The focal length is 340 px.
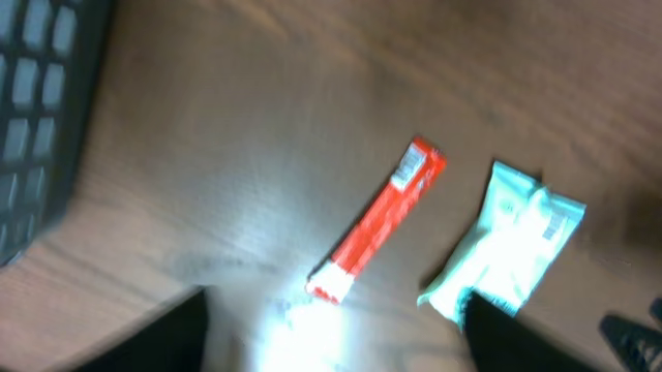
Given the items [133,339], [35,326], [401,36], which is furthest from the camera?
[35,326]

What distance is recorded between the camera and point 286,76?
0.27 meters

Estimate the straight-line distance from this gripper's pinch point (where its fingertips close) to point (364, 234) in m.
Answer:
0.18

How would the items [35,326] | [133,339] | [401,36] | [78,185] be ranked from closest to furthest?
1. [133,339]
2. [401,36]
3. [78,185]
4. [35,326]

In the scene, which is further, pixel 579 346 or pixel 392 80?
pixel 579 346

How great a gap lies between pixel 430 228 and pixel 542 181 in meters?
0.10

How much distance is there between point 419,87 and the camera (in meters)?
0.26

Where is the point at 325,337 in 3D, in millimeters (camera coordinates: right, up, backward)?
(-7, -137, -304)

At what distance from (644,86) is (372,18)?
0.713 feet

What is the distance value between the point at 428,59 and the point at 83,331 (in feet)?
1.28

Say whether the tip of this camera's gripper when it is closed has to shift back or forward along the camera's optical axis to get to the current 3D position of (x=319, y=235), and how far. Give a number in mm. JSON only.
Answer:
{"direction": "forward", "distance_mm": 191}

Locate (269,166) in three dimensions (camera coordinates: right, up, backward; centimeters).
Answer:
(-5.3, 1.6, -27.8)

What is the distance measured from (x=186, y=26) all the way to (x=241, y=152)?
4.17 inches

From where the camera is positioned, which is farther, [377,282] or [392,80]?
[377,282]

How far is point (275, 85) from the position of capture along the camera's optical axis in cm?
26.6

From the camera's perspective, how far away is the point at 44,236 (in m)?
0.29

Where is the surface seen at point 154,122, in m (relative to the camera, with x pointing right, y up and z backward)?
(-0.147, 0.053, -0.274)

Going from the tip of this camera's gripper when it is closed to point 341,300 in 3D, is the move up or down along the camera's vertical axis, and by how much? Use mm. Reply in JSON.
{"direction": "down", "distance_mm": 66}

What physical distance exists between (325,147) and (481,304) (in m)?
0.21

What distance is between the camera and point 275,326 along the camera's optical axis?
0.996 feet

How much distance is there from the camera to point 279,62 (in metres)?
0.26

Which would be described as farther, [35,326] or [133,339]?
[35,326]

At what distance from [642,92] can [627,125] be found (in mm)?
26

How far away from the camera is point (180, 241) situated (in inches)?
11.48

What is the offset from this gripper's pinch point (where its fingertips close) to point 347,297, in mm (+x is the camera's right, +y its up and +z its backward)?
(13, -64, -201)

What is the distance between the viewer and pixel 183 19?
259 mm

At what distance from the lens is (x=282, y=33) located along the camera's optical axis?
0.26 metres
